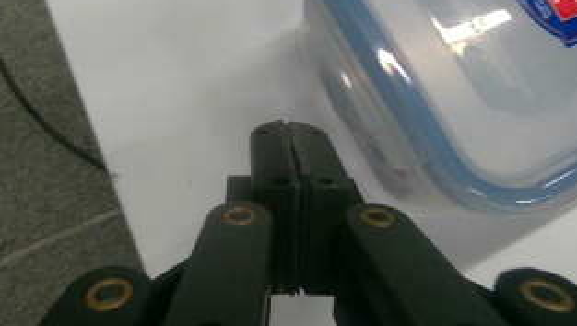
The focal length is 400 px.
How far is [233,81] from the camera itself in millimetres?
133

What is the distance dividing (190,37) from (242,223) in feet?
0.276

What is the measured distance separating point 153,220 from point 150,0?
0.076 meters

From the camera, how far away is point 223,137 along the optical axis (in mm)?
130

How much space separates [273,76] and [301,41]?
0.016 metres

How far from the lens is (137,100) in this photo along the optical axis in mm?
127

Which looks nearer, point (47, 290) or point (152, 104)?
point (152, 104)

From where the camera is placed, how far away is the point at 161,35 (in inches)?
5.24

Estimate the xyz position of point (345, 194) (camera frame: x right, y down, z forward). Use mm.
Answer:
(12, 7, 84)

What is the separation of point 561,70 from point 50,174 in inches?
30.74

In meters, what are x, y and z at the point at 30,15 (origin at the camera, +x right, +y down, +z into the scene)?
(-0.534, -0.306, 0.780)

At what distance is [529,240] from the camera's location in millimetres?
140

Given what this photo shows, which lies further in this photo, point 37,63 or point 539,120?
point 37,63

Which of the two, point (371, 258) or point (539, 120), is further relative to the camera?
point (539, 120)

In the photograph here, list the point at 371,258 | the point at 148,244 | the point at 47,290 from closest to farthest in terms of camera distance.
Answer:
the point at 371,258, the point at 148,244, the point at 47,290

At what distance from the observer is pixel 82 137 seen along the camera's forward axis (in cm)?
73.6

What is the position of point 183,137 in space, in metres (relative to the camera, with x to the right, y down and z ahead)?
(-0.034, -0.008, 0.127)

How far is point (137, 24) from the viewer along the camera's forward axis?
0.133 meters

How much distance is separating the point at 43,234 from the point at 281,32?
28.41 inches

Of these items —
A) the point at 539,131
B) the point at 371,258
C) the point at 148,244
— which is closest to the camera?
the point at 371,258

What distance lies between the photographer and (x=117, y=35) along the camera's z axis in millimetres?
131

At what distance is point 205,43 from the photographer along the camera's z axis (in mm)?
135

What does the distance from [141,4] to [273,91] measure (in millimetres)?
56
